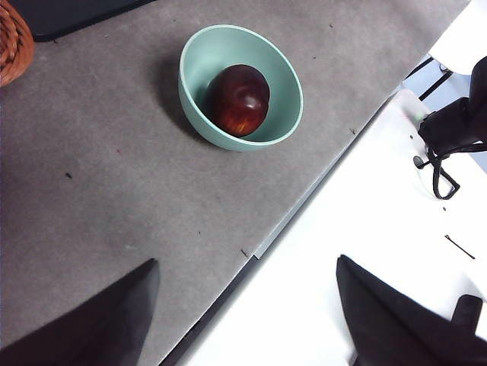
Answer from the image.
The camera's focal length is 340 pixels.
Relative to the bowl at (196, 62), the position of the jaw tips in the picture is lower.
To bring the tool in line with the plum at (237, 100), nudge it left.
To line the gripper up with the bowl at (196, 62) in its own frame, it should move 5 cm left and 6 cm up.
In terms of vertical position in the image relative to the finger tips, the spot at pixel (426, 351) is further down.
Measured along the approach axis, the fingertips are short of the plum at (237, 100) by 20 cm.
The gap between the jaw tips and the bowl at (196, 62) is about 26 cm.
